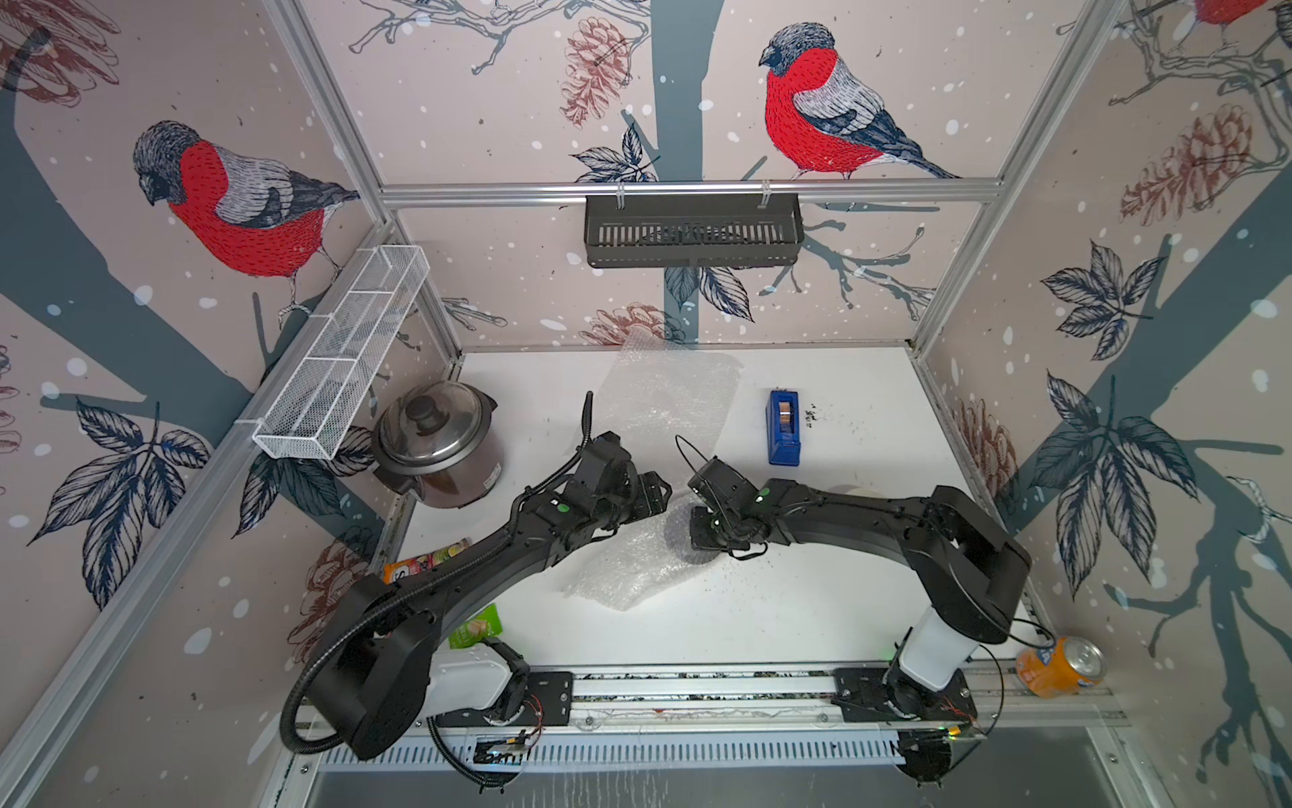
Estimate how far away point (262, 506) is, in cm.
70.1
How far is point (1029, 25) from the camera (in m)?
0.764
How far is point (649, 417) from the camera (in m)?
1.089
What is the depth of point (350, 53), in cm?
78.4
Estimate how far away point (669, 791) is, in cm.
68.0
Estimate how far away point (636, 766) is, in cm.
69.8
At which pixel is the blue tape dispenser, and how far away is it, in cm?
(782, 412), 101.9 cm
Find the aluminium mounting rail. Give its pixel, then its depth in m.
(639, 699), 0.761 m
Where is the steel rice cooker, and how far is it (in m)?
(437, 442), 0.870 m
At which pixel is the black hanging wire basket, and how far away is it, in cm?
(644, 234), 108.3 cm
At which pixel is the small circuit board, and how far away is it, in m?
(507, 751), 0.718 m
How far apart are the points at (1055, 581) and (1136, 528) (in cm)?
21.1
